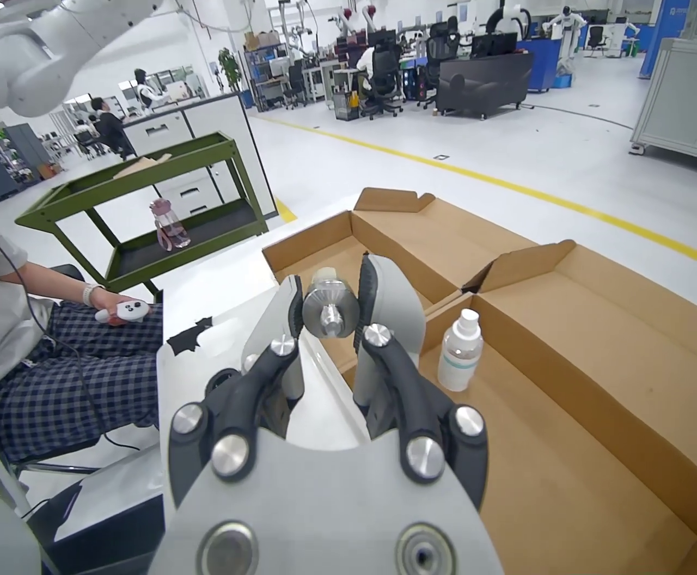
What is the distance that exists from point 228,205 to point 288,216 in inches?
30.18

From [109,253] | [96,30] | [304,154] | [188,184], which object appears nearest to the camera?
[96,30]

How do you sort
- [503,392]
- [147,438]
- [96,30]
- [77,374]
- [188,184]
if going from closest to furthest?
[503,392], [96,30], [77,374], [147,438], [188,184]

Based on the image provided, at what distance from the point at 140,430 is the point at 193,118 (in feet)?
5.56

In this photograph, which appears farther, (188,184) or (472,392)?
(188,184)

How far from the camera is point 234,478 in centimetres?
5.3

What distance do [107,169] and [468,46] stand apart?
180.52 inches

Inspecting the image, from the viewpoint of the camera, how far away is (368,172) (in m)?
2.52

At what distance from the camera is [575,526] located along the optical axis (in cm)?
20.7

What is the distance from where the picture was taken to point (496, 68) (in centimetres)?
296.2

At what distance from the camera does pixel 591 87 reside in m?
3.72

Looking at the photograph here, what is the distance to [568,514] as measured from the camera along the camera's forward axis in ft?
0.70

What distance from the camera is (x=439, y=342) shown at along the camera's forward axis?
370 mm

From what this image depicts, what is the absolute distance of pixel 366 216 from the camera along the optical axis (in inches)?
21.70

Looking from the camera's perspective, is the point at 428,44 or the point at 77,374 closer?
the point at 77,374

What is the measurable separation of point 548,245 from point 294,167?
9.786 ft

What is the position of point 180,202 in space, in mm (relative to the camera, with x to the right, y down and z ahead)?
(-1081, -510, 1774)

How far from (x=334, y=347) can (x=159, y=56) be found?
715.2cm

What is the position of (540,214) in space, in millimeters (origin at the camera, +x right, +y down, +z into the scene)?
(1279, -394, 1563)

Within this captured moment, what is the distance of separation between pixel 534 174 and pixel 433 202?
1.96 meters

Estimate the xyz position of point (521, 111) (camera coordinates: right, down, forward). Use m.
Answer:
(2.492, -2.233, 3.306)

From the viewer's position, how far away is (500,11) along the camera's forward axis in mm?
2749

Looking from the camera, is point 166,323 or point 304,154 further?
point 304,154
